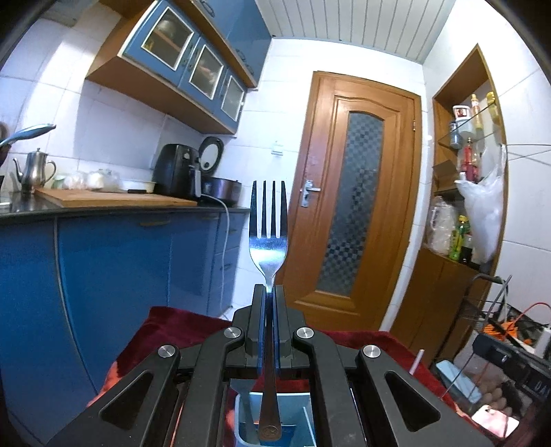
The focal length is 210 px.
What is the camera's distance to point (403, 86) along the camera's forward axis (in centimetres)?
109.5

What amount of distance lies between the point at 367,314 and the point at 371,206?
29.91 inches

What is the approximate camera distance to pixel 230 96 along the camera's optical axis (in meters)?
1.18

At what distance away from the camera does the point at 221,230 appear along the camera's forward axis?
45.72 inches

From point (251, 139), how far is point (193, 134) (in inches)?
17.20

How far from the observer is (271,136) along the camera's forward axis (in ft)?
4.56

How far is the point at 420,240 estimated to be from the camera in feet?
3.75

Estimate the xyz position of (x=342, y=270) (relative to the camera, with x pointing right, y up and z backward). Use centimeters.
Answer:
(47.8, -23.4, -136.6)

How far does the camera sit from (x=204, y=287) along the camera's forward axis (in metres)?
1.10

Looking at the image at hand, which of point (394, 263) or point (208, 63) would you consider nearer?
point (208, 63)

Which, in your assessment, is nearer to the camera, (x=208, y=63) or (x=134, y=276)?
(x=134, y=276)

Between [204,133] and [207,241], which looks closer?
[207,241]

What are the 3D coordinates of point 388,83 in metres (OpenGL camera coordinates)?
(0.895, 1.156, -1.123)

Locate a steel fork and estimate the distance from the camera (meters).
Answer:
(268, 250), 0.126 meters

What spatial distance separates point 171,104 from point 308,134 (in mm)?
893

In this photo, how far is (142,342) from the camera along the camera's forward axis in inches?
11.01

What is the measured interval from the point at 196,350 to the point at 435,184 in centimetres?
147.5

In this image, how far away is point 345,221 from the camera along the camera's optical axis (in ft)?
4.35
